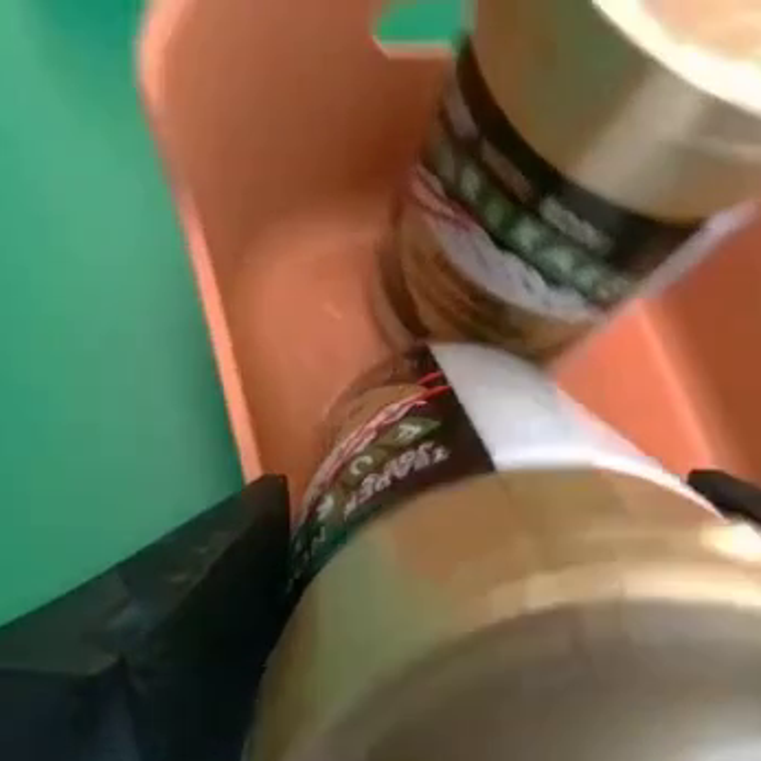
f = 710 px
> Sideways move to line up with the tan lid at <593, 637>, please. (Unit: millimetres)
3 mm to the right.
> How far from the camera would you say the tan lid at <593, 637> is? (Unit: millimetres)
55 mm.
